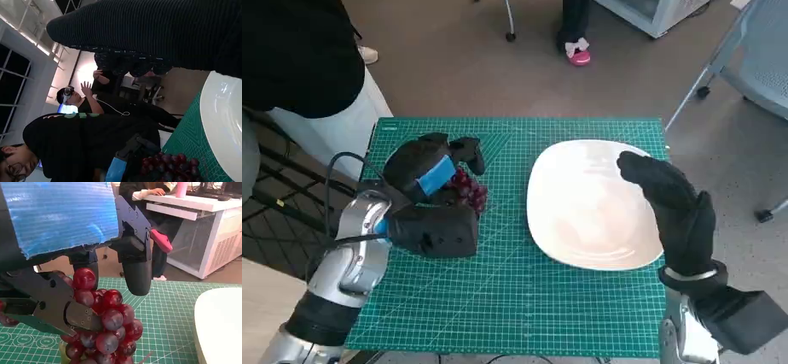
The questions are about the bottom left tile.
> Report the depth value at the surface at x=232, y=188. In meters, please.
1.845m
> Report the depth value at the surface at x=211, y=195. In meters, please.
1.661m
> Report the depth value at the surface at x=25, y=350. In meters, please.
0.235m
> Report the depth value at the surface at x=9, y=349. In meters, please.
0.236m
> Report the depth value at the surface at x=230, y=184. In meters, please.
1.839m
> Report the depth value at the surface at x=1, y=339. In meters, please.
0.248m
